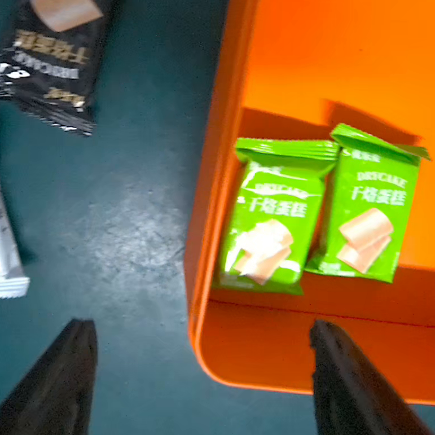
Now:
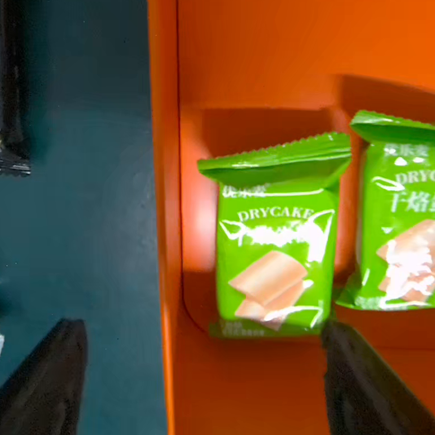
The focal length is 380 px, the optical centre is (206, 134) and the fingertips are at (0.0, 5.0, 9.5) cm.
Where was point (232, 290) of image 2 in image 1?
[237, 246]
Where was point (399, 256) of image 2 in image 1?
[353, 234]
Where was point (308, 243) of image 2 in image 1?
[297, 217]
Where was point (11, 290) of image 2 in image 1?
[34, 241]
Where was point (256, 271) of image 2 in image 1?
[258, 232]
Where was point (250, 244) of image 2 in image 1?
[259, 211]
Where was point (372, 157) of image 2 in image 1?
[344, 158]
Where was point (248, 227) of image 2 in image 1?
[260, 197]
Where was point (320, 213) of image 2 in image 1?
[311, 195]
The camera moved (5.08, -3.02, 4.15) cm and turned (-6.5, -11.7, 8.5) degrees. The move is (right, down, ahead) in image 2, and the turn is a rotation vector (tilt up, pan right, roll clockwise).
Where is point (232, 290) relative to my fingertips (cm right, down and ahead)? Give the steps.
Same point in image 1: (237, 246)
Lens distortion: small
Without the rotation = (237, 246) rotated by (6.5, 11.7, -8.5) degrees = (329, 193)
Parallax in x = 329 − 232 = 97 px
Pixels from centre = 329 − 206 = 123 px
Depth = (focal length × move right − pixels from centre × move ahead) / parallax = (380 × 5.08 − 123 × 4.15) / 97 = (1930.4 − 510.45) / 97 = 1419.95 / 97 = 14.6 cm
Right of the camera ≈ 1.0 cm
Down from the camera ≈ 5.6 cm
Offset = (right, down, depth) − fingertips = (1.0, 5.6, 14.6) − (0.0, 5.0, 9.5) = (1.0, 0.6, 5.1) cm
Would the fingertips close on that exact spot? no
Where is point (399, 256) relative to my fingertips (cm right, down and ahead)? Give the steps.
Same point in image 1: (353, 234)
Lens distortion: small
Without the rotation = (353, 234) rotated by (6.5, 11.7, -8.5) degrees = (458, 167)
Parallax in y = 167 − 256 = -89 px
Pixels from centre = 167 − 134 = 33 px
Depth = (focal length × move down − pixels from centre × move ahead) / parallax = (380 × (-3.02) − 33 × 4.15) / (-89) = (-1147.6 − 136.95) / (-89) = -1284.55 / (-89) = 14.4 cm
Right of the camera ≈ 7.3 cm
Down from the camera ≈ 4.4 cm
Offset = (right, down, depth) − fingertips = (7.3, 4.4, 14.4) − (0.0, 5.0, 9.5) = (7.3, -0.6, 4.9) cm
Would the fingertips close on that exact spot? no
